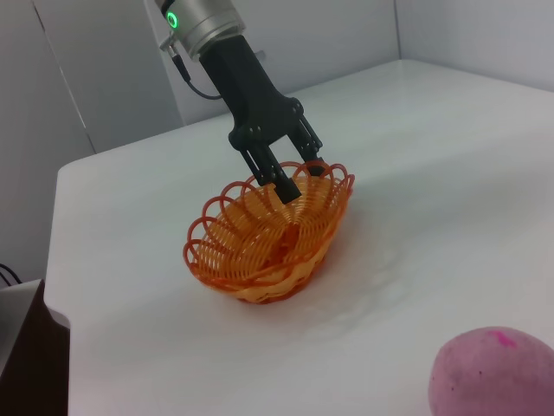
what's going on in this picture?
a robot arm with a black gripper is at the edge of an orange woven basket on a white table, with a pink rounded object nearby.
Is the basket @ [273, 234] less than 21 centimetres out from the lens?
Nope.
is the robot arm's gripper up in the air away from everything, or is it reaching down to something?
it's reaching down at the rim of the basket.
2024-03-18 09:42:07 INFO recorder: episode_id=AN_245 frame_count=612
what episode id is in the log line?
the episode id is AN_245.
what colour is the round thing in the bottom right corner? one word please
pink
